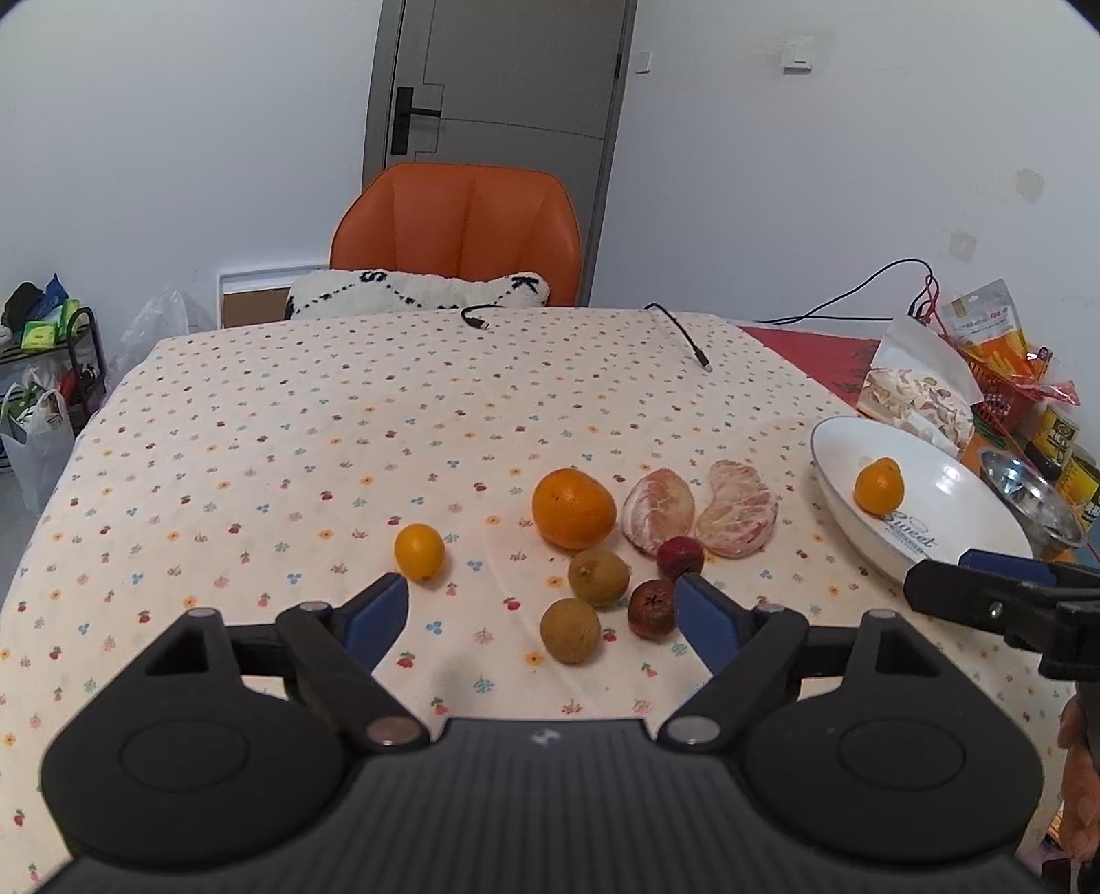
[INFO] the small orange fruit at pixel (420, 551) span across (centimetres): 2.4
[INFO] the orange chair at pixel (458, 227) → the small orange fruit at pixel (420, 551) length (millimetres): 856
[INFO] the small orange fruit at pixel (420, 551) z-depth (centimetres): 22.3
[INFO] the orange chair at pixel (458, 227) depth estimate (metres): 0.915
